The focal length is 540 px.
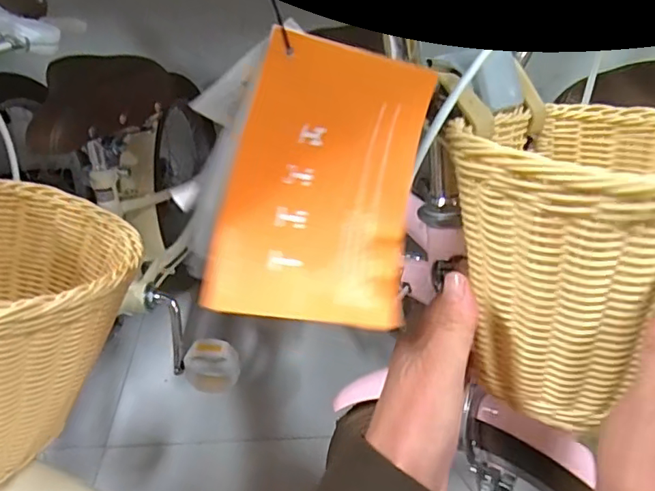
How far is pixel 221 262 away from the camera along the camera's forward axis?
0.247 m

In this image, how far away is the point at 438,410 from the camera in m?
0.252

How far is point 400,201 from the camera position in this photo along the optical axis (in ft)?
0.895

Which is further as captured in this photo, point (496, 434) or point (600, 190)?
point (496, 434)

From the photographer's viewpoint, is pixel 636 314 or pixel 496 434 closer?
pixel 636 314

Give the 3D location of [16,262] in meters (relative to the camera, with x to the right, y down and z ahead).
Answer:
(-0.263, 0.014, 0.460)

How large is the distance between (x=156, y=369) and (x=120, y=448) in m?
0.150

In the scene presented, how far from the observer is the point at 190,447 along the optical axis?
83.7 cm

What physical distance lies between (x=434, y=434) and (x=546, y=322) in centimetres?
9.1

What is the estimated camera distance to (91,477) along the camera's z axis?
2.747ft

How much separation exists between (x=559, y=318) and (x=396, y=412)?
101 mm

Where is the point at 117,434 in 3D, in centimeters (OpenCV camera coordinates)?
(-34.7, 31.2, 90.1)

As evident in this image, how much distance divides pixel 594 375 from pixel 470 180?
12.6 centimetres

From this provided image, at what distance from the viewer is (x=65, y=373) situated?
384mm

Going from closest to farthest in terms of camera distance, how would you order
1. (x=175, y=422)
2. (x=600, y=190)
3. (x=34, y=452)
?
(x=600, y=190), (x=34, y=452), (x=175, y=422)

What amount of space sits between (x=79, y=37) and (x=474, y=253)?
932 millimetres

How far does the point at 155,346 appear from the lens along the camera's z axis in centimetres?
100.6

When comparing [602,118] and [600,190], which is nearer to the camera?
[600,190]

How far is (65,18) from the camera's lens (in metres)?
0.977

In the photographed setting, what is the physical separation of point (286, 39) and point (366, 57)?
0.138 feet

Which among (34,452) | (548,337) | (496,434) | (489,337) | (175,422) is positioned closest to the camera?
(548,337)

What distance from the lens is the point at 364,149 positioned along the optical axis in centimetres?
26.3

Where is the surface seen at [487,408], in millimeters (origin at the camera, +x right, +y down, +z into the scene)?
(134, 136, 454)
